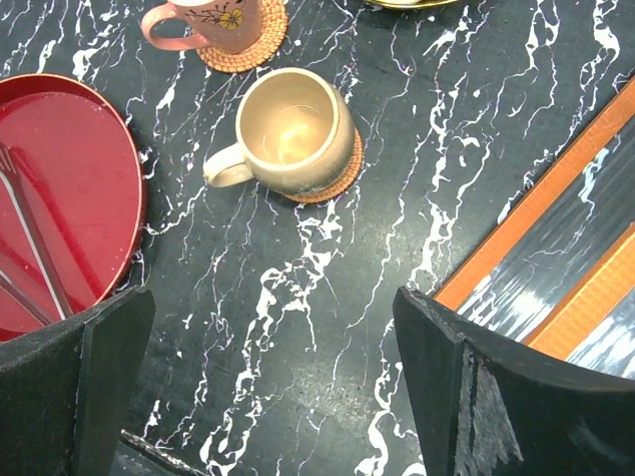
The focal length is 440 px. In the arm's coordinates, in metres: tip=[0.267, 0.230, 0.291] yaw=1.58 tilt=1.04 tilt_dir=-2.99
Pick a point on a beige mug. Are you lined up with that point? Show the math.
Beige mug: at (296, 94)
Where the gripper would land if lowered vertically: (349, 304)
Offset right in the picture ≈ -0.032 m
Offset up in the picture ≈ 0.179 m
Picture right, in the arm's axes = (cos(yaw), sin(yaw)) = (cos(1.58), sin(1.58)) = (-0.009, 1.000)
Picture up, in the arm's axes = (-sin(yaw), cos(yaw)) = (-1.000, -0.009)
Move = offset right × picture right + offset up × picture up = -0.032 × (-0.009, 1.000) + 0.179 × (-1.000, -0.009) = (-0.179, -0.034) m
New position = tip + move = (0.267, 0.230) + (-0.179, -0.034) = (0.088, 0.196) m
Distance to move = √((-0.179)² + (-0.034)²) = 0.182 m
Lined up (within 0.02 m)? 0.182 ≥ 0.02, so no
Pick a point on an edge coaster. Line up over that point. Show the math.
Edge coaster: at (225, 62)
Where the gripper would land if lowered vertically: (349, 304)
Offset right in the picture ≈ -0.124 m
Offset up in the picture ≈ 0.258 m
Picture right, in the arm's axes = (cos(yaw), sin(yaw)) = (cos(1.58), sin(1.58)) = (-0.009, 1.000)
Picture up, in the arm's axes = (-sin(yaw), cos(yaw)) = (-1.000, -0.009)
Move = offset right × picture right + offset up × picture up = -0.124 × (-0.009, 1.000) + 0.258 × (-1.000, -0.009) = (-0.257, -0.126) m
New position = tip + move = (0.267, 0.230) + (-0.257, -0.126) = (0.010, 0.104) m
Distance to move = √((-0.257)² + (-0.126)²) = 0.286 m
Lined up before moving (within 0.02 m)? 0.286 ≥ 0.02, so no
